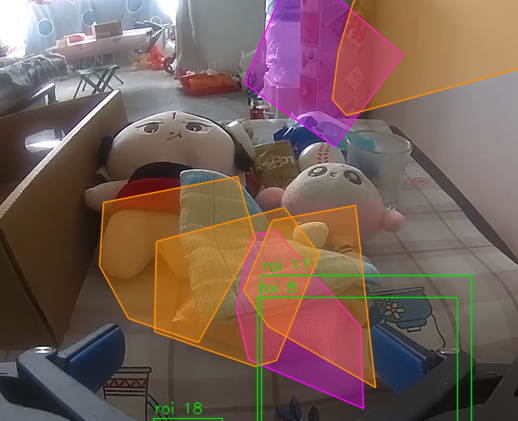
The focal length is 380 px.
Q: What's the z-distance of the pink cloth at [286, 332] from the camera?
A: roughly 23.1 centimeters
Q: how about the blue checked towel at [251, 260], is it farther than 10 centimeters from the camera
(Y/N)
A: Y
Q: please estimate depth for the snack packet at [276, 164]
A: roughly 43.6 centimeters
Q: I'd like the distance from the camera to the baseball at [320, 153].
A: roughly 42.2 centimeters
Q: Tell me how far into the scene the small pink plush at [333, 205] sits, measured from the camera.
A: roughly 32.6 centimeters
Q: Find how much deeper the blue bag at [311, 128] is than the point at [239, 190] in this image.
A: roughly 16.1 centimeters
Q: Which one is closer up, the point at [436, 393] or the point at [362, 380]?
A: the point at [436, 393]
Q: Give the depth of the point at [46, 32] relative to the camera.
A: roughly 325.2 centimeters
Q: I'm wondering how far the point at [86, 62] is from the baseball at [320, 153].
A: roughly 254.7 centimeters
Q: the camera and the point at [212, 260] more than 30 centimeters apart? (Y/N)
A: N
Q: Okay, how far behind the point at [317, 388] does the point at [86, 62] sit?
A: roughly 213.3 centimeters
